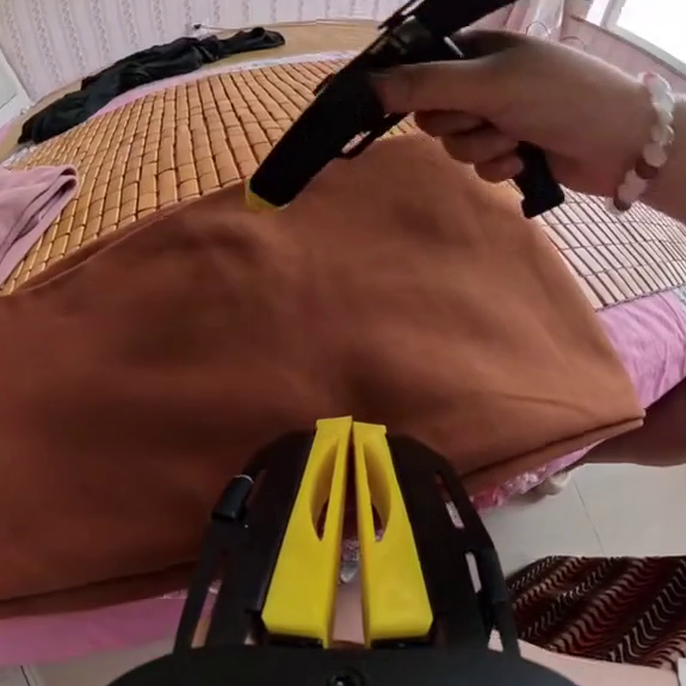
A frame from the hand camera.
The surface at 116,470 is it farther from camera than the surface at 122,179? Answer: No.
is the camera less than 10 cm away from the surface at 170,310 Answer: No.
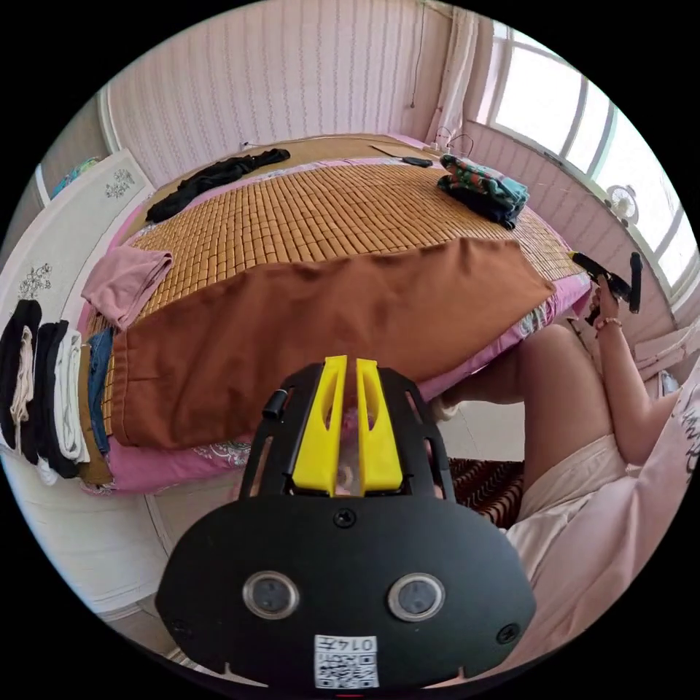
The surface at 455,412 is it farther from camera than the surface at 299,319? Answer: Yes.
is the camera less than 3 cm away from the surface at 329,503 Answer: No.
